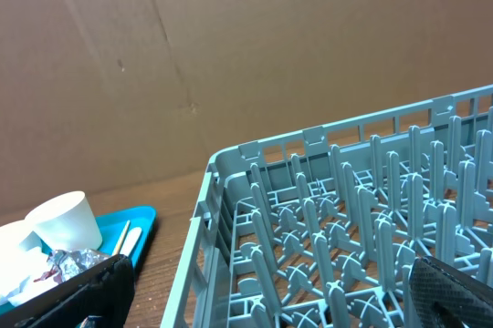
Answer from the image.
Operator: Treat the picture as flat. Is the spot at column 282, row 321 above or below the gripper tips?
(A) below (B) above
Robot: (A)
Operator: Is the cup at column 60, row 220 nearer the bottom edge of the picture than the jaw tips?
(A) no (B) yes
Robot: (A)
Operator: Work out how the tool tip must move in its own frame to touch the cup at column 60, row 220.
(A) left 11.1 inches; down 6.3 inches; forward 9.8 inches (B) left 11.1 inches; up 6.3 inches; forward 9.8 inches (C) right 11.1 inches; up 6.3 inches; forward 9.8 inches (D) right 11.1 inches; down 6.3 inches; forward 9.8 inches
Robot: (A)
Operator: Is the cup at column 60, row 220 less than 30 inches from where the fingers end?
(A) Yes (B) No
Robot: (A)
